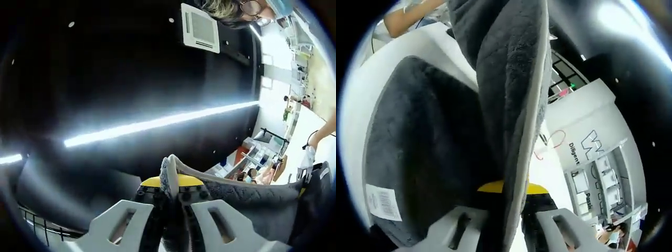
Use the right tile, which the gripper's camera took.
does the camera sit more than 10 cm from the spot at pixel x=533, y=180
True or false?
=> True.
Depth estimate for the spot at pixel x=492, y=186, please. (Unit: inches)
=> 3.5 in.
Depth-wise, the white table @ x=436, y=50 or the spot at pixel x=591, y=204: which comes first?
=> The white table @ x=436, y=50.
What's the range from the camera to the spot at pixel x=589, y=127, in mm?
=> 2113 mm.
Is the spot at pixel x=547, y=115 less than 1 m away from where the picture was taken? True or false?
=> False.
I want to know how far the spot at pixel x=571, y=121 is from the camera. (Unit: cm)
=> 231.4 cm.
